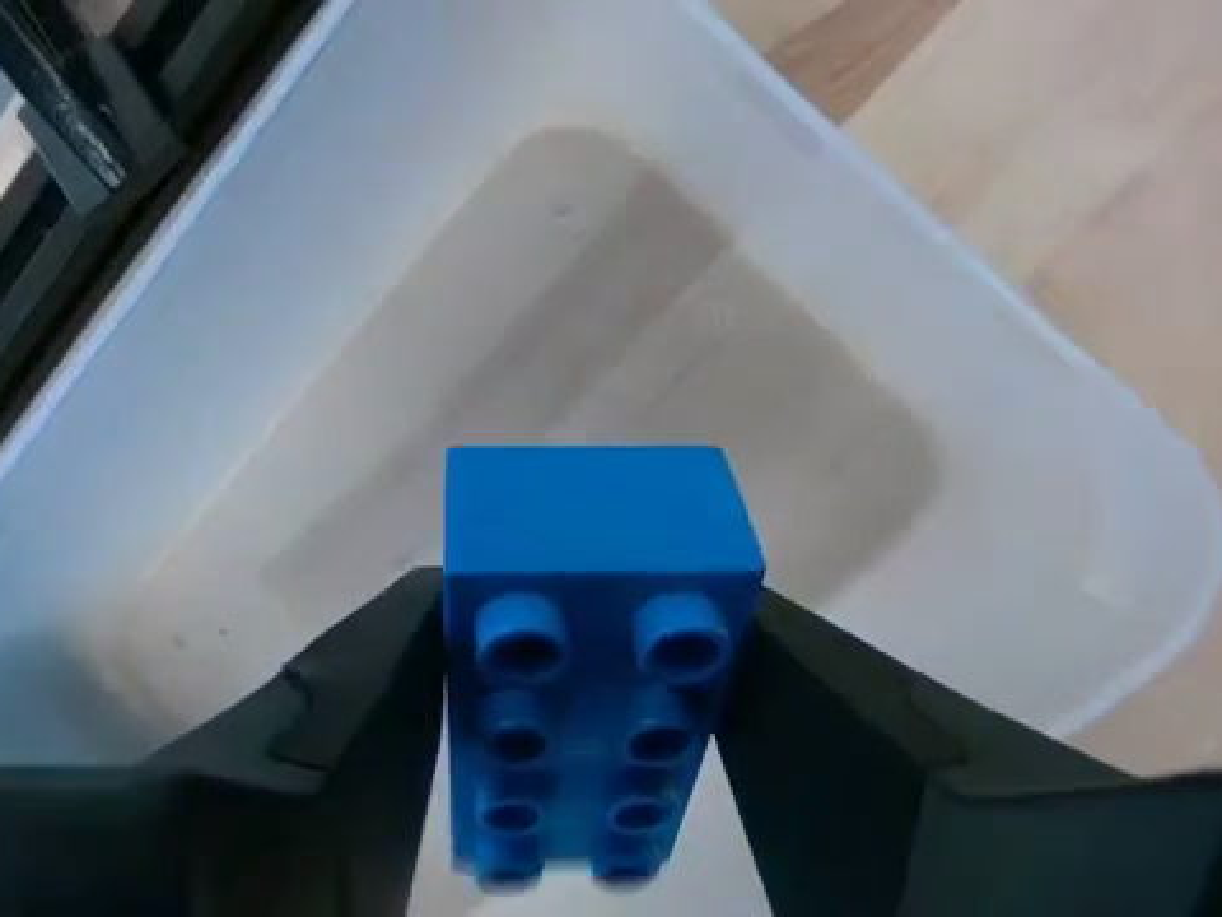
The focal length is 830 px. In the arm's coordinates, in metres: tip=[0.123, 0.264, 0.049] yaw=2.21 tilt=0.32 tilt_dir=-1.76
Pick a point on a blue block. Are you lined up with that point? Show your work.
Blue block: at (596, 638)
Where the gripper would land: (586, 610)
Offset right in the picture ≈ 0.004 m
Offset up in the picture ≈ 0.003 m
Picture right, in the arm's axes = (cos(yaw), sin(yaw)) = (cos(2.21), sin(2.21)) = (-0.597, 0.803)
Picture up, in the arm's axes = (-sin(yaw), cos(yaw)) = (-0.803, -0.597)
Move = offset right · picture right + offset up · picture up = 0.004 · (-0.597, 0.803) + 0.003 · (-0.803, -0.597) = (-0.005, 0.001) m
New position = tip + move = (0.123, 0.264) + (-0.005, 0.001) = (0.118, 0.265) m
Length of the move = √((-0.005)² + 0.001²) = 0.005 m
Lined up (within 0.02 m)? 0.005 < 0.02, so yes
